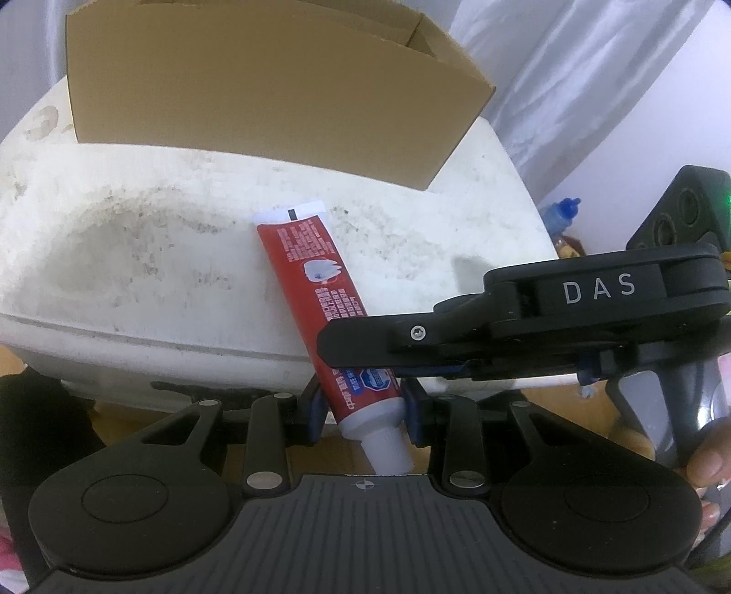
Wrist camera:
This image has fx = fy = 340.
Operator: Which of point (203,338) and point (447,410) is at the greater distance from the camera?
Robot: Point (203,338) is the more distant one.
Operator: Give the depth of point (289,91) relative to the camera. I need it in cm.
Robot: It's about 15.7 centimeters away.
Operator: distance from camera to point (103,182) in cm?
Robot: 15.1 centimeters from the camera.
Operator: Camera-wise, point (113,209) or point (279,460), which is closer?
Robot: Looks like point (279,460).
